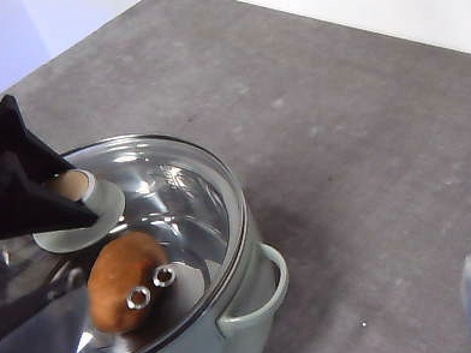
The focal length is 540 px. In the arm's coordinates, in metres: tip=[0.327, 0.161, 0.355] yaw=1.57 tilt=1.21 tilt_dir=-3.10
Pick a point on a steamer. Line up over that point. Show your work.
Steamer: at (188, 351)
Going straight down, the gripper lands: below the picture
Offset right in the picture ~ -0.085 m
Offset up in the picture ~ 0.115 m
Picture right, in the arm's axes = (cos(yaw), sin(yaw)) = (cos(1.57), sin(1.57)) = (0.001, 1.000)
Picture up, in the arm's axes = (-sin(yaw), cos(yaw)) = (-1.000, 0.001)
Move = offset right * picture right + offset up * picture up = -0.085 * (0.001, 1.000) + 0.115 * (-1.000, 0.001) = (-0.115, -0.085) m
Goal = tip + move = (0.327, 0.161) + (-0.115, -0.085) = (0.212, 0.076) m
Length of the move = sqrt((-0.115)**2 + (-0.085)**2) = 0.143 m
Lined up before moving (within 0.02 m)? 0.143 >= 0.02, so no
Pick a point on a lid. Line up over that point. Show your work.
Lid: at (176, 220)
Going straight down, the gripper lands: below the picture
Offset right in the picture ~ -0.126 m
Offset up in the picture ~ 0.280 m
Picture right, in the arm's axes = (cos(yaw), sin(yaw)) = (cos(1.57), sin(1.57)) = (0.001, 1.000)
Picture up, in the arm's axes = (-sin(yaw), cos(yaw)) = (-1.000, 0.001)
Move = offset right * picture right + offset up * picture up = -0.126 * (0.001, 1.000) + 0.280 * (-1.000, 0.001) = (-0.280, -0.126) m
Goal = tip + move = (0.327, 0.161) + (-0.280, -0.126) = (0.047, 0.035) m
Length of the move = sqrt((-0.280)**2 + (-0.126)**2) = 0.307 m
Lined up before moving (within 0.02 m)? 0.307 >= 0.02, so no
